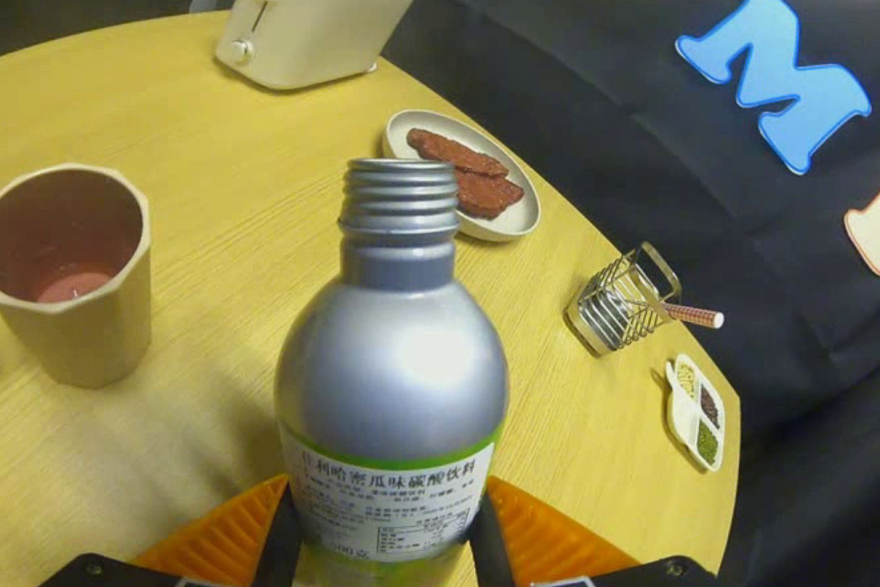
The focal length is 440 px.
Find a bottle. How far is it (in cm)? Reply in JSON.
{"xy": [389, 376], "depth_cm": 8.8}
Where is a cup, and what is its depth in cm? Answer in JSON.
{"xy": [57, 252], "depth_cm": 18.6}
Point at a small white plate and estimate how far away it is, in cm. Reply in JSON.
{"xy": [495, 229], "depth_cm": 38.9}
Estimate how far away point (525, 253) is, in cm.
43.4
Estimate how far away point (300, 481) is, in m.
0.106
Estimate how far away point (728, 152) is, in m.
0.485
